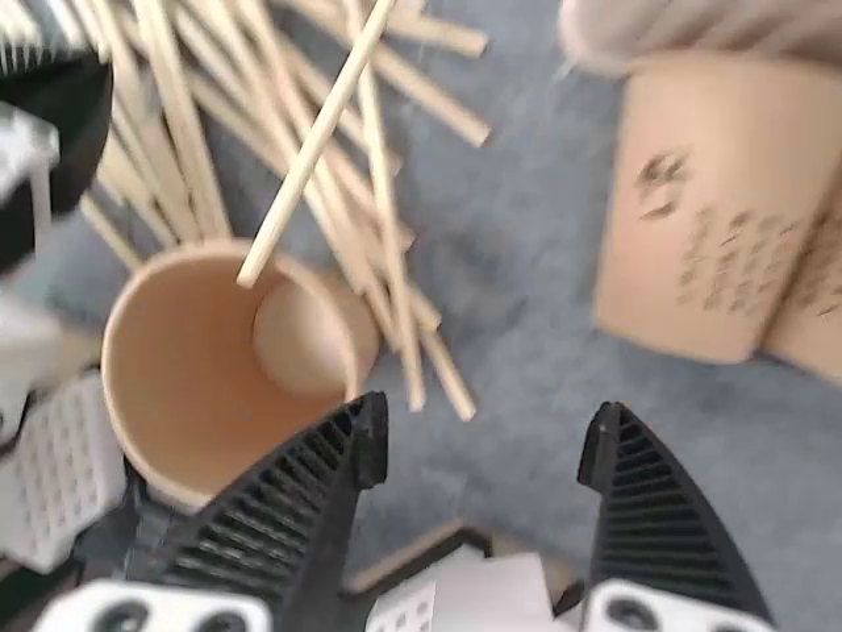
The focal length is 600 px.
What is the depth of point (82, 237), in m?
0.255
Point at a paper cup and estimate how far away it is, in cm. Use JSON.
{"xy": [729, 150], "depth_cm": 16.4}
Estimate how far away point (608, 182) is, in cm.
23.1
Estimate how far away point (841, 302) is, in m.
0.176
